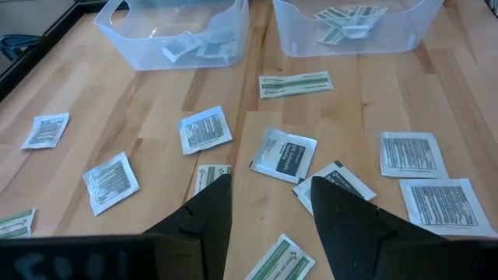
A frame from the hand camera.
Q: To put a marker next to the white packet at (x=110, y=180) on the side nearest the green-and-white strip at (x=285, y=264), should it go on the left or right of the white packet at (x=110, y=180) in the photo?
A: Right.
Q: If the green-and-white strip were turned to face toward the white packet at (x=110, y=180), which way would it face in the image, right or left?
A: Left.
